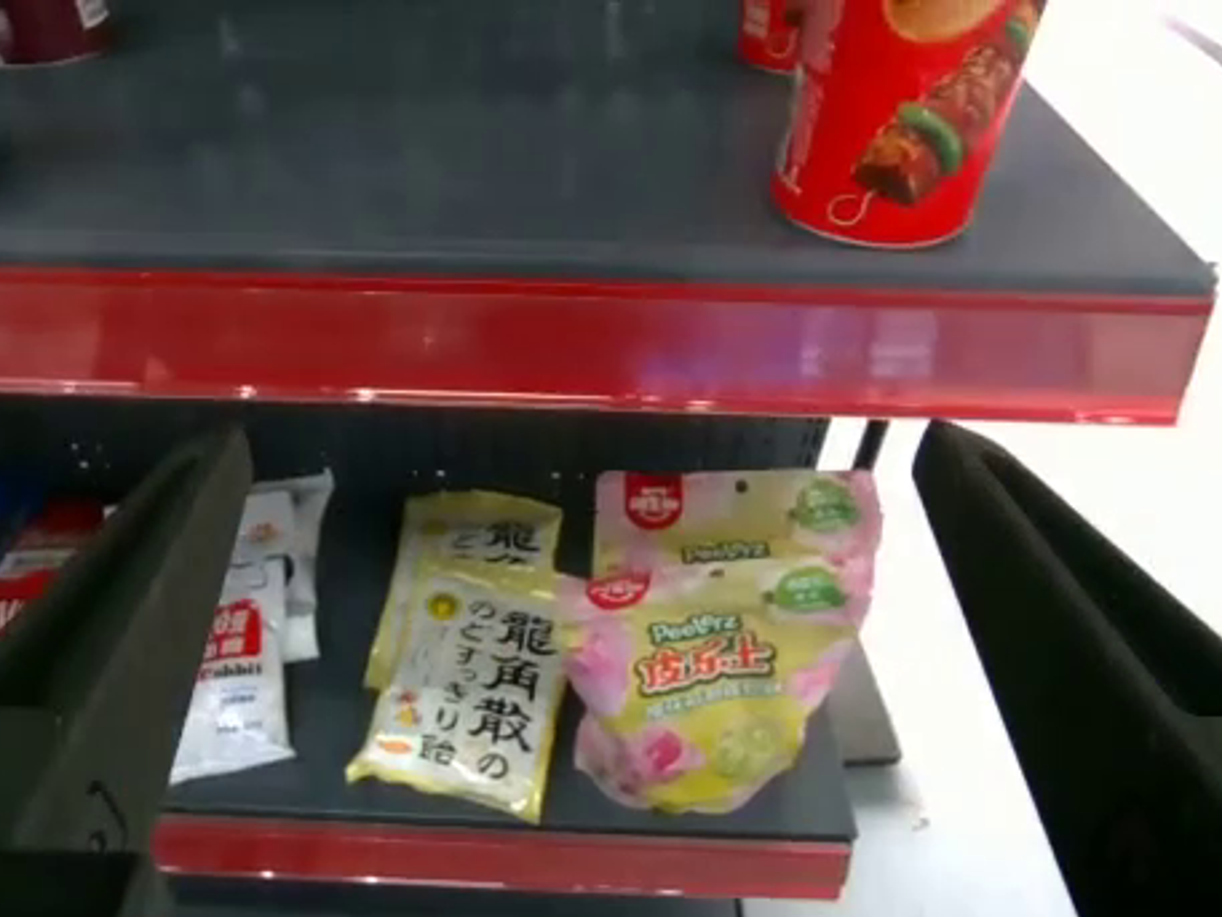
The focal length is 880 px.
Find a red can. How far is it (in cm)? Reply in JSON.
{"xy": [907, 62], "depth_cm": 24.1}
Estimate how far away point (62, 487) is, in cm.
77.8
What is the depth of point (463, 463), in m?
0.75
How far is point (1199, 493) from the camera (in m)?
1.49
